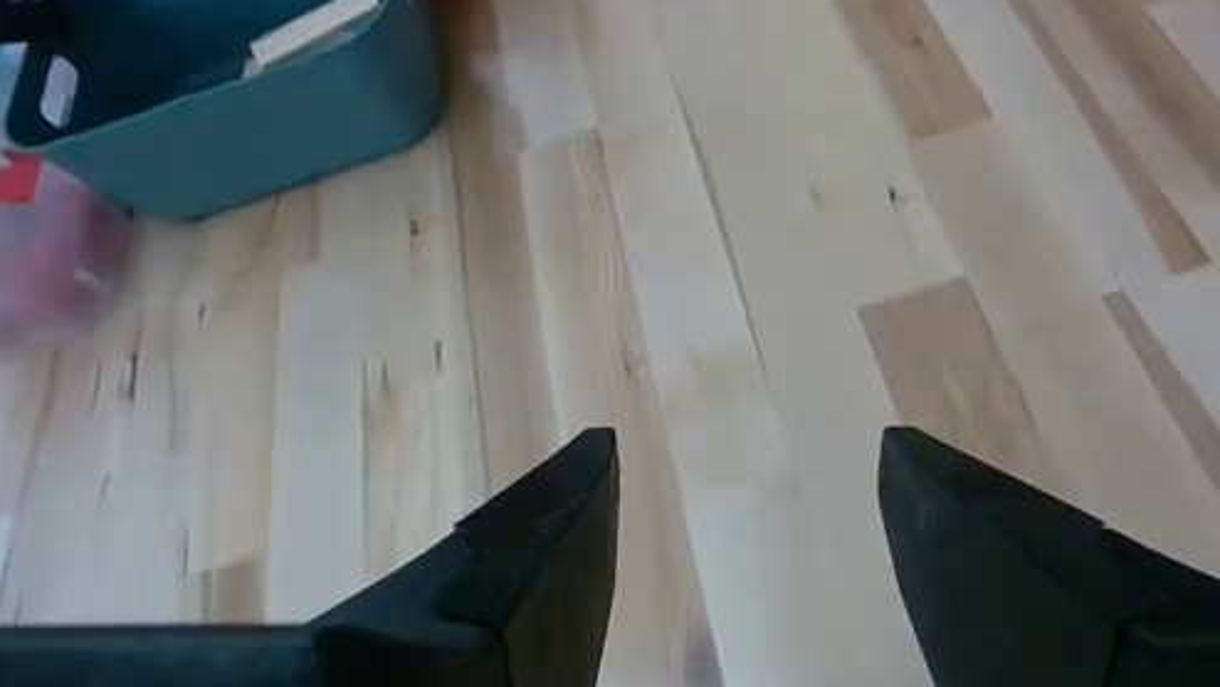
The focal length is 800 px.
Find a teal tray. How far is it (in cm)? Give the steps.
Pixel: (186, 137)
Edges: (12, 142), (426, 0)
Size in pixels = √((426 - 12)² + (142 - 0)²) = 438 px
True size ≈ 21.0 cm
Depth = focal length × true size / size in pixels = 800 × 21.0 / 438 = 38.4 cm
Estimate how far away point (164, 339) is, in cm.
40.5
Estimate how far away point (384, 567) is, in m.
0.32
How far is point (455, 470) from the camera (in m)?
0.33
